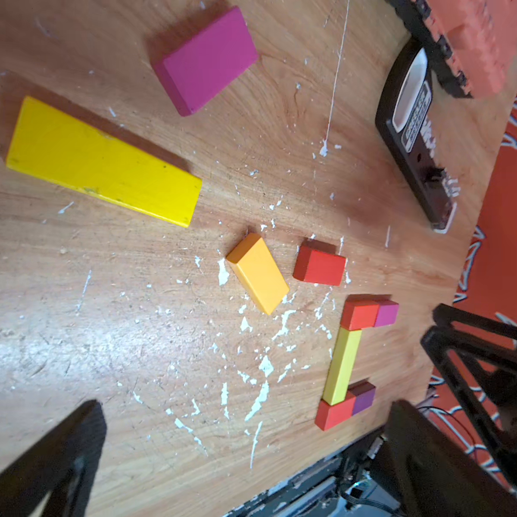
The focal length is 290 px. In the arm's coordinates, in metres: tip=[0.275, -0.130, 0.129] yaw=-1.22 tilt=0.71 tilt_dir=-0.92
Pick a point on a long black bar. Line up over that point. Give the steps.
Long black bar: at (413, 130)
Going straight down, the gripper lands at: (128, 297)
Gap right in the image ≈ 0.318 m
Gap up in the image ≈ 0.105 m
Image right, in the arm's axes = (cos(yaw), sin(yaw)) = (cos(-1.22), sin(-1.22)) = (0.344, -0.939)
Image up, in the arm's axes = (-sin(yaw), cos(yaw)) = (0.939, 0.344)
Move = gap right · image right + gap up · image up = 0.318 · (0.344, -0.939) + 0.105 · (0.939, 0.344) = (0.208, -0.262) m
Target = tip + move = (0.275, -0.130) + (0.208, -0.262) = (0.483, -0.392) m
Length of the move = √(0.208² + (-0.262)²) = 0.335 m
Lined up before moving (within 0.02 m)? 0.335 ≥ 0.02, so no
